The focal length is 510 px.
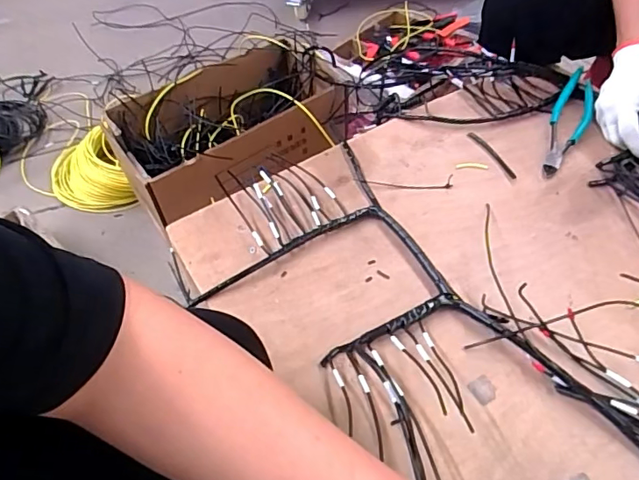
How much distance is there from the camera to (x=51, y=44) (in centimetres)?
136.5

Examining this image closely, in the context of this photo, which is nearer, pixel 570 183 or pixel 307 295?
pixel 307 295

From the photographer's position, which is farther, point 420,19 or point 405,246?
point 420,19

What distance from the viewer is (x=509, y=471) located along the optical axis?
1.530 feet

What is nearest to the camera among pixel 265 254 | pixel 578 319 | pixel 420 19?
pixel 578 319

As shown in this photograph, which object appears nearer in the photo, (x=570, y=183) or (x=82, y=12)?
(x=570, y=183)

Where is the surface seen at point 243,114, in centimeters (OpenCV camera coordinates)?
(-15.4, -25.4, 100.7)

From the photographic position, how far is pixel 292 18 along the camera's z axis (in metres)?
1.401

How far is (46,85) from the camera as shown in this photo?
1.257 metres

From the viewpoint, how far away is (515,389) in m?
0.509

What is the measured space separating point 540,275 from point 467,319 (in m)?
0.110

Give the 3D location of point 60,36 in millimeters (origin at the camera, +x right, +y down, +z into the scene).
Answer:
(-720, -563, 1353)

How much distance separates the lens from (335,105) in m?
0.868

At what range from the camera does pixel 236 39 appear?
4.271 feet

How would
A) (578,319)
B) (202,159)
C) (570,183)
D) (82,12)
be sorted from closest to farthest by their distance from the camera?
(578,319)
(570,183)
(202,159)
(82,12)

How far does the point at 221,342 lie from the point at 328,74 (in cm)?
69.4

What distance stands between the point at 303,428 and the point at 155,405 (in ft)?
0.285

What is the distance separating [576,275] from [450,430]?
0.761 ft

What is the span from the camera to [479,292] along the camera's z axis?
0.563 meters

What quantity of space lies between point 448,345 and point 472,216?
0.580 ft

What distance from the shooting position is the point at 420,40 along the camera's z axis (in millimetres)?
1189

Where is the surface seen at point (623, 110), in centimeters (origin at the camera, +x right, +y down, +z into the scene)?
(39.0, -16.7, 64.9)

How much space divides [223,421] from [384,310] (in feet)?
0.948
